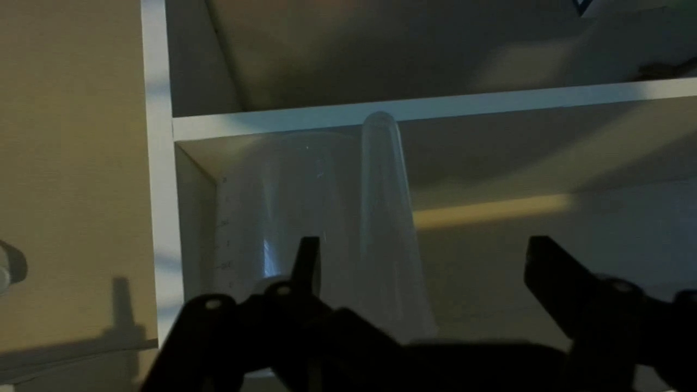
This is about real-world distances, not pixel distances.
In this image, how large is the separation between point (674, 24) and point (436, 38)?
1.070 ft

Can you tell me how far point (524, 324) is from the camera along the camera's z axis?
0.620m

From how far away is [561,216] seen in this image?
0.647 meters

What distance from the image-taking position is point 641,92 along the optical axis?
0.254 metres

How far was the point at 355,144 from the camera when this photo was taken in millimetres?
231

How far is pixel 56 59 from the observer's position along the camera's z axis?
0.609m

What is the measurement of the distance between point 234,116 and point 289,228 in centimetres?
6.8

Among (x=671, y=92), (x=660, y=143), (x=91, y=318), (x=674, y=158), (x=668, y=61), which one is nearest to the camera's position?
(x=671, y=92)

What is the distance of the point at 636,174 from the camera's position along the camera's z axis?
1.822ft

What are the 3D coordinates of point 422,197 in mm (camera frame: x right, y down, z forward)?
(89, 0, 501)

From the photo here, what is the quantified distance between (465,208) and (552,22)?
0.279 m

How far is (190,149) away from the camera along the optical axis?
8.78 inches

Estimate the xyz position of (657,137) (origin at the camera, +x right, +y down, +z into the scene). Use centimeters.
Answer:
(27.4, -5.4, 35.7)

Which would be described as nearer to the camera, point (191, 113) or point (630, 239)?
point (191, 113)

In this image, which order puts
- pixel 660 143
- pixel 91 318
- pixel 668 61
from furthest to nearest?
1. pixel 668 61
2. pixel 91 318
3. pixel 660 143

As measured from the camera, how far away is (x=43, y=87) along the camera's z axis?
60.1 centimetres

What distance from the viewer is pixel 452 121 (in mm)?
243

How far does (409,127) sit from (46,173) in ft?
1.933

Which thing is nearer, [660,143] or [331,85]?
[660,143]

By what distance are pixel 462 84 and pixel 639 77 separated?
0.321 metres

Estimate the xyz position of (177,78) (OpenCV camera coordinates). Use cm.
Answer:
(-10.0, -6.9, 23.1)

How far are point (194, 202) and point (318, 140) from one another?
8.0 cm

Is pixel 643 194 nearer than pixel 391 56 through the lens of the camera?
No
